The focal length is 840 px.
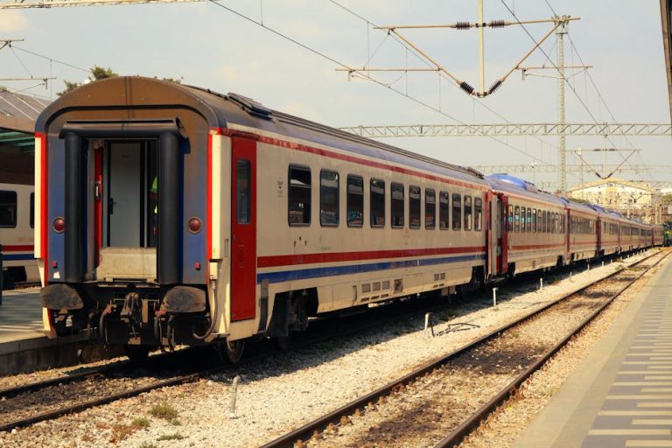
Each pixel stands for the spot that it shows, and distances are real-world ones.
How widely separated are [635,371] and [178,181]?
23.0 feet

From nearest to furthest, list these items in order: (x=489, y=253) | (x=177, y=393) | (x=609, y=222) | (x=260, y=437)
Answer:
(x=260, y=437) → (x=177, y=393) → (x=489, y=253) → (x=609, y=222)

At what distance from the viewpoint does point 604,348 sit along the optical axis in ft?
47.8

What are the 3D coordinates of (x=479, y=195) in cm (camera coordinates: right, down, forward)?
(401, -79, 2353)

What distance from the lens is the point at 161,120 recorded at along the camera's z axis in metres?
10.6

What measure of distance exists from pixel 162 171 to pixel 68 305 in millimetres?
2136

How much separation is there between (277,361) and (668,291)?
19.1 metres

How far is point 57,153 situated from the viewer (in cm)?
1096

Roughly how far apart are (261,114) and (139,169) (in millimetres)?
1825

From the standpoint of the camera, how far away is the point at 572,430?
328 inches

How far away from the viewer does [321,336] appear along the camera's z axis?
15953 mm

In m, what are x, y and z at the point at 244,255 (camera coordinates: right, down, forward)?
(-1.19, 0.41, 10.98)

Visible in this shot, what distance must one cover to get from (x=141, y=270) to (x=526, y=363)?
641 centimetres

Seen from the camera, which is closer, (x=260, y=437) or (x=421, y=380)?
(x=260, y=437)

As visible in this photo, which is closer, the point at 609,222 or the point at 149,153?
the point at 149,153

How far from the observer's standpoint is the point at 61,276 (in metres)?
10.9

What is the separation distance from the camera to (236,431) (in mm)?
8664

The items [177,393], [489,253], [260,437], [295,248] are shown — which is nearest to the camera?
[260,437]

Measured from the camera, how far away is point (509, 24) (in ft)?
60.7

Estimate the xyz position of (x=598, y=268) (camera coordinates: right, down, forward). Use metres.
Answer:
(15.02, 2.53, 48.44)

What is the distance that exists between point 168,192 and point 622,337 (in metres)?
9.88

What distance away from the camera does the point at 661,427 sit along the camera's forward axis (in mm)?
8633

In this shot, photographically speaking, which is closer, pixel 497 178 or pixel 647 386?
pixel 647 386
